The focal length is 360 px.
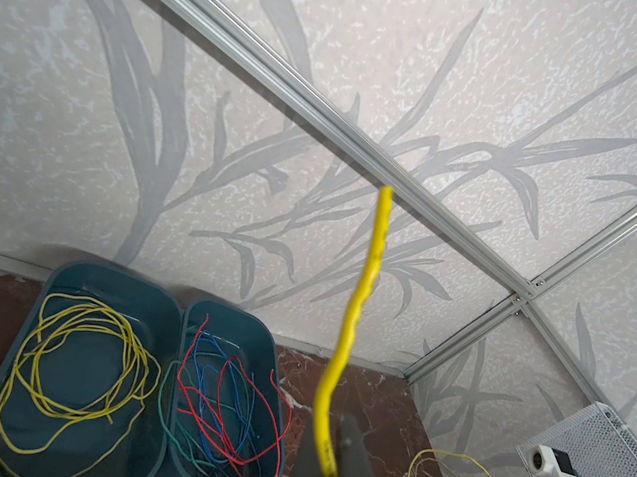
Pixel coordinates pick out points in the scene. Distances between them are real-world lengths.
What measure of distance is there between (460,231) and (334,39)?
0.380 meters

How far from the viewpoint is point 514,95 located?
0.519 meters

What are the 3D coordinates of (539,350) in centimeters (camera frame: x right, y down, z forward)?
(52.4, 24.8, 84.8)

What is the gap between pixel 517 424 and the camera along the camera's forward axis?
83.3cm

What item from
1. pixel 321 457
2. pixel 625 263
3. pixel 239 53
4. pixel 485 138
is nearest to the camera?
pixel 321 457

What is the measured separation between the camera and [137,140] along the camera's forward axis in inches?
17.22

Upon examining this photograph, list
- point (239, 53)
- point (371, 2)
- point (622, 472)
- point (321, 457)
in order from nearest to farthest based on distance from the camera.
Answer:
point (321, 457) → point (239, 53) → point (371, 2) → point (622, 472)

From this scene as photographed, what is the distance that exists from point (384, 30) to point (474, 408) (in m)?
0.856

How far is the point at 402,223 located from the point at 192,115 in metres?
0.385

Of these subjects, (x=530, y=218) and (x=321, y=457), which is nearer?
(x=321, y=457)

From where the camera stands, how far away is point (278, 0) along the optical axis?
37.3cm

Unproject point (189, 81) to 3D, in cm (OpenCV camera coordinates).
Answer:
(-14.2, -16.3, 40.6)

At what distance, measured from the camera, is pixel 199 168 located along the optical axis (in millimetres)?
481

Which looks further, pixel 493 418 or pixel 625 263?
pixel 493 418

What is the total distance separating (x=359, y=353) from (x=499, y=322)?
364 millimetres

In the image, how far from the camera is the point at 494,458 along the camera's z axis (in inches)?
33.14

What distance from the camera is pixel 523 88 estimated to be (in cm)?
51.3

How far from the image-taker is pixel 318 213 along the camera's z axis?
58.4 cm

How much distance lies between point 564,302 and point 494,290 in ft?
0.511

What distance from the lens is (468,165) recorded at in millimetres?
590

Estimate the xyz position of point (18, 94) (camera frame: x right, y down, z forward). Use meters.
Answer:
(-0.301, -0.137, 0.377)

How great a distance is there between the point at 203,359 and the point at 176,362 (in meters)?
0.128

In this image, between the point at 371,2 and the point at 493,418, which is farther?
the point at 493,418
